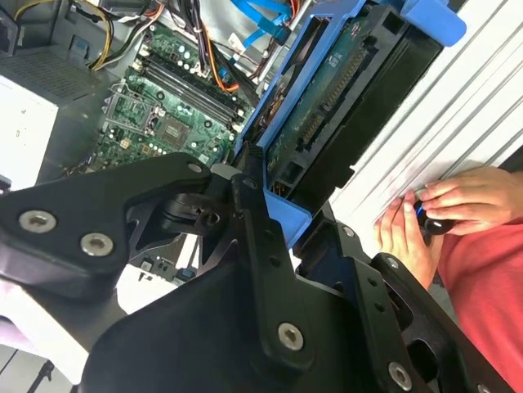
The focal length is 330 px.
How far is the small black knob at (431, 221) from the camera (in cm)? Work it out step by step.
Actual span ≈ 5.8 cm
Edges: (415, 211), (448, 231)
Span in pixels = √((448 - 415)² + (231 - 211)²) = 39 px
Distance from the camera = focal length × actual span / span in pixels = 330 × 5.8 / 39 = 49.1 cm
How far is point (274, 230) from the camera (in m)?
0.10
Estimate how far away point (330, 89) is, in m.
0.12
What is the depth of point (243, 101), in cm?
45.0
